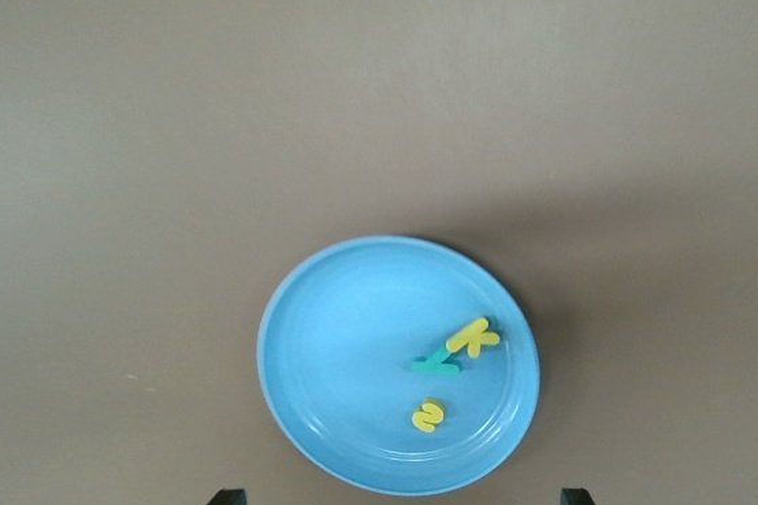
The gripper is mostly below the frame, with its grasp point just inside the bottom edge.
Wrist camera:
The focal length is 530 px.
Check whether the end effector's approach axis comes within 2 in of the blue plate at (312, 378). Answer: no
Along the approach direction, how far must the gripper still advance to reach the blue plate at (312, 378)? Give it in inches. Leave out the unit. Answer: 9.0
